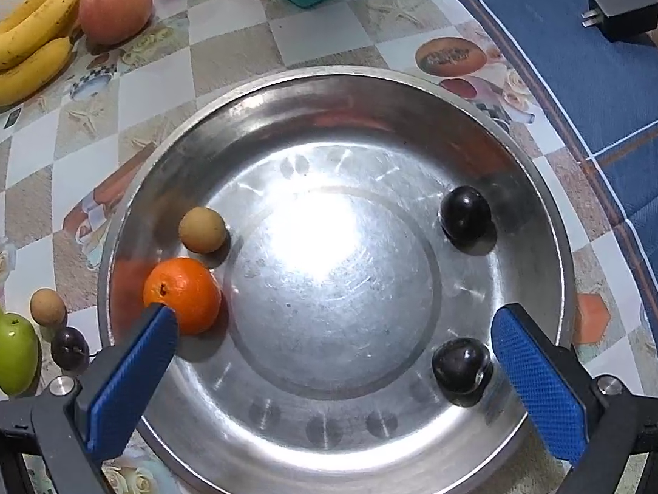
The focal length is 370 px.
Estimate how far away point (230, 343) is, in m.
0.179
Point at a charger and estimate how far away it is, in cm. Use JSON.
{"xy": [623, 6], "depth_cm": 21.5}
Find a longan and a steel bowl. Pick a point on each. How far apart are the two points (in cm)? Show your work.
Longan: pixel (202, 228), depth ≈ 18.4 cm
Steel bowl: pixel (334, 85), depth ≈ 20.4 cm
Gap in the image plane ≈ 10.5 cm
Depth gap = 20.4 - 18.4 = 2.0 cm
Straight-line distance = sqrt(gap in the image plane^2 + depth gap^2) = sqrt(10.5^2 + 2.0^2) = 10.7 cm
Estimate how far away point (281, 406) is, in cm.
16.4
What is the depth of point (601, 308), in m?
0.164
